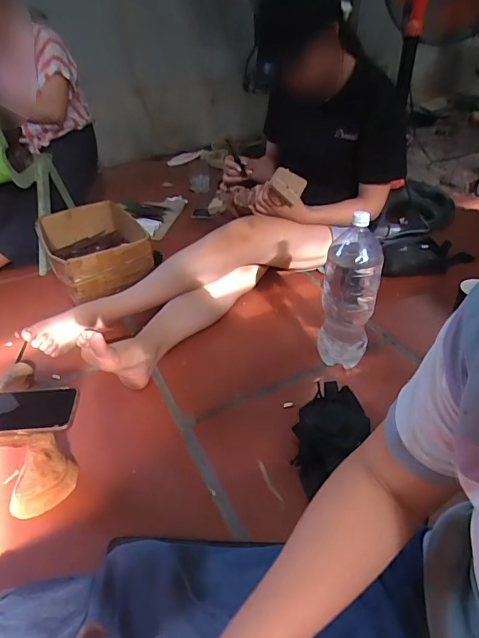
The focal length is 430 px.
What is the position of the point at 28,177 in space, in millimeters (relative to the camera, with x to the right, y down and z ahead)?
(-589, -398, 1217)

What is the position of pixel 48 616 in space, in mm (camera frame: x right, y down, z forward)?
(-215, 335, 486)

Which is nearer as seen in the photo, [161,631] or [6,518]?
[161,631]

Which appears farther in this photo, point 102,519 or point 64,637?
point 102,519

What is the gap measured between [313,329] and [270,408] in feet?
0.903

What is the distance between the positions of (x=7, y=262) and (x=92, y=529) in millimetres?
860

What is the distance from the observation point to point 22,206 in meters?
1.236

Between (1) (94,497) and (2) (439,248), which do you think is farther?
(2) (439,248)

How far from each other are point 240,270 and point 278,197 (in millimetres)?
201

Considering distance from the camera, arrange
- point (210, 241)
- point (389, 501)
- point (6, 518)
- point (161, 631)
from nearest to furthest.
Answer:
1. point (389, 501)
2. point (161, 631)
3. point (6, 518)
4. point (210, 241)

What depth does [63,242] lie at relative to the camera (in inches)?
50.44

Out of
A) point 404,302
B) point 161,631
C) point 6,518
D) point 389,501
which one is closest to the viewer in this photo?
point 389,501

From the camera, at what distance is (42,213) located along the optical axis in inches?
48.21

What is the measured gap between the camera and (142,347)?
2.802ft

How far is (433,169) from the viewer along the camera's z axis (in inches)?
64.47

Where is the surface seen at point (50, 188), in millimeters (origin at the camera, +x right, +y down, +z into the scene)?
(-566, -391, 1301)

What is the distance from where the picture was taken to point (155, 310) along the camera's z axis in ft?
3.367

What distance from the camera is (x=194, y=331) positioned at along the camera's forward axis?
3.360 feet

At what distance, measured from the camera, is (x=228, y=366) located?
99.2cm

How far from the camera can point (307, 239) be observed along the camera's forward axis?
1093mm

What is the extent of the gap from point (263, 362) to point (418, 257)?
53.4 cm

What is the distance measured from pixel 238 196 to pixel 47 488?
2.615ft

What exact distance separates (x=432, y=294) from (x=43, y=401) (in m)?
0.976
